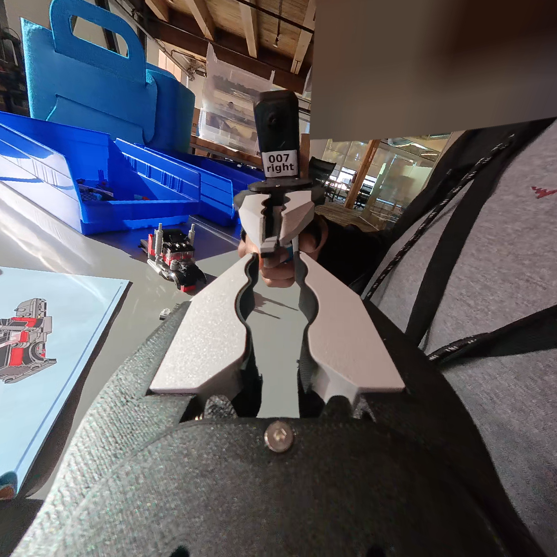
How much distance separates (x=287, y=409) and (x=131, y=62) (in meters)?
0.757

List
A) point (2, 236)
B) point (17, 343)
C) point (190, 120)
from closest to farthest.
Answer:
1. point (17, 343)
2. point (2, 236)
3. point (190, 120)

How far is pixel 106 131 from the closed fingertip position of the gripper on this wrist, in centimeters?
69.7

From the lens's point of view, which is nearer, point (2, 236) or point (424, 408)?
point (424, 408)

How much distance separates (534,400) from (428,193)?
0.660 ft

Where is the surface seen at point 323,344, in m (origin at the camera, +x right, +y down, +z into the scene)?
(0.015, 0.021, 0.075)

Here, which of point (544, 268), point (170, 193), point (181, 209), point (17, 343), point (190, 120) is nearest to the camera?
point (544, 268)

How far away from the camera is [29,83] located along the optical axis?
534mm

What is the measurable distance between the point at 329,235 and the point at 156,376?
0.305 meters

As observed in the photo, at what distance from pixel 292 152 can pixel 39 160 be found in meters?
0.333

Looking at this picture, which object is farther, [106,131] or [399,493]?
[106,131]

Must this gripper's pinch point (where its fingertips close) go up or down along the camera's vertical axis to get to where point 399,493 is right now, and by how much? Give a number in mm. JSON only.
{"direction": "down", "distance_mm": 55}

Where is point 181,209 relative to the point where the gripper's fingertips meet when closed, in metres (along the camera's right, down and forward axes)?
(-0.180, -0.111, 0.278)

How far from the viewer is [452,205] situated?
0.202 m

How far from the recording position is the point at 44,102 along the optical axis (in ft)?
1.794

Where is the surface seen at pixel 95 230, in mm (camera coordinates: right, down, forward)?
(-263, -68, 335)

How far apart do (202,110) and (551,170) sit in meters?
1.927

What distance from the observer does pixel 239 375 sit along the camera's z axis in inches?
2.80

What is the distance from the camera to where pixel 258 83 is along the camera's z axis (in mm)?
1566

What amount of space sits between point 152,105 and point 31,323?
60.1cm

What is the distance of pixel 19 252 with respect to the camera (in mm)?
259

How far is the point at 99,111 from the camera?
0.560m

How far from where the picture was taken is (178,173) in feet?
1.527

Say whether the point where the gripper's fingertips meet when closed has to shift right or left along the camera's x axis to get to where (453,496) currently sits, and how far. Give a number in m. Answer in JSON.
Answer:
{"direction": "right", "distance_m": 0.031}

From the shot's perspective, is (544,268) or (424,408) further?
(544,268)

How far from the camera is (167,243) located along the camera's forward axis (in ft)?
0.910

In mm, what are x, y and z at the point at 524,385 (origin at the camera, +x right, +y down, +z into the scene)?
(132, 58, 125)
